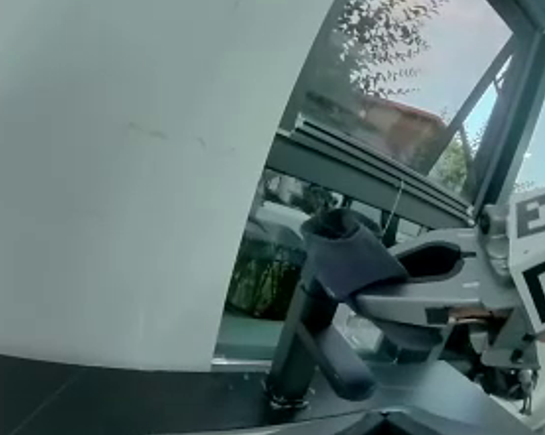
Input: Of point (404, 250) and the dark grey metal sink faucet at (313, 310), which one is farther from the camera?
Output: dark grey metal sink faucet at (313, 310)
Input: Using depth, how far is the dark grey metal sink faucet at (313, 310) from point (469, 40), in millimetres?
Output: 977
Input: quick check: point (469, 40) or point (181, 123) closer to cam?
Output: point (181, 123)
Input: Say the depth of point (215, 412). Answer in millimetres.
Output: 318
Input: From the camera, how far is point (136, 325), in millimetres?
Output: 373
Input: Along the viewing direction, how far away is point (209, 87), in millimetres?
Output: 341
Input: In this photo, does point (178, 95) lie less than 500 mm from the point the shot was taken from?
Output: yep
